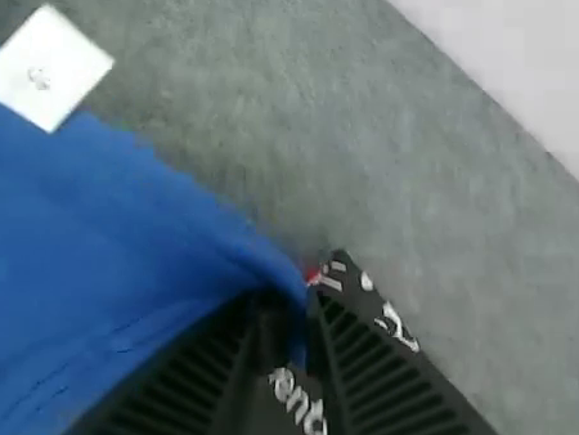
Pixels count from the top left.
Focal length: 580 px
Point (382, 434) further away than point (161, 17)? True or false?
False
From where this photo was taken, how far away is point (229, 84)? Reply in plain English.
Looks like 14.0 inches.
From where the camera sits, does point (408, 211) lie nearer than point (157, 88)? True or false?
False
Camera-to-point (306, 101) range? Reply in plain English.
Depth: 15.1 inches.
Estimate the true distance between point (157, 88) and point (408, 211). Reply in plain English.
Just about 7.7 inches.
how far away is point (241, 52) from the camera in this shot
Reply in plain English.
Estimated at 14.3 inches.
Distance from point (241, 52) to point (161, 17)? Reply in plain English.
It's about 2.0 inches.
